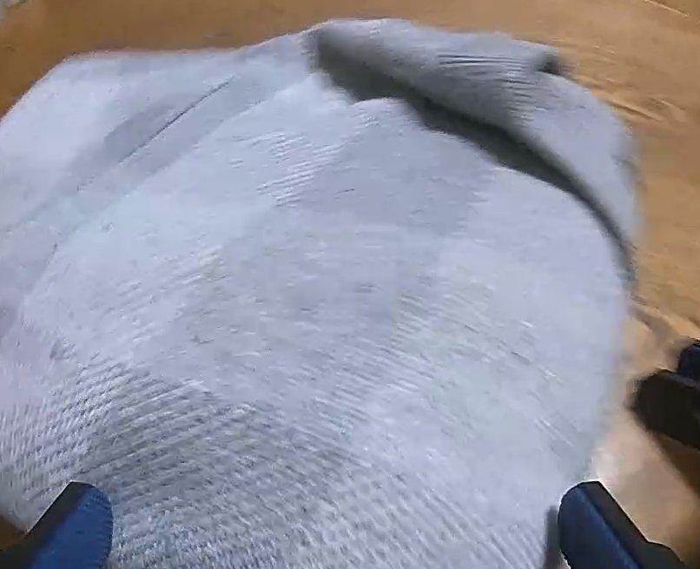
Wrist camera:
> From this vantage point, how far off is point (178, 504)?
(A) 20.6 cm
(B) 10.7 cm
(B)
> Please determine how far apart point (169, 552) and point (226, 467) are.
(A) 2.4 cm
(B) 8.7 cm
(C) 4.5 cm
(A)
> At what distance from the camera does point (169, 552) appear?
(A) 5.0 cm
(B) 10.2 cm
(B)
> Which one is more in the foreground, point (342, 552) or point (272, 366)?
(A) point (272, 366)
(B) point (342, 552)
(B)
> Tell me the distance from the camera to point (267, 458).
(A) 16.9 cm
(B) 11.1 cm
(C) 7.3 cm
(B)
> What depth would a depth sensor at the camera report for point (577, 500)?
(A) 10.4 cm
(B) 4.4 cm
(C) 6.8 cm
(D) 16.0 cm
(A)
> Point (226, 467) — depth?
(A) 4.0 cm
(B) 6.6 cm
(C) 11.0 cm
(C)
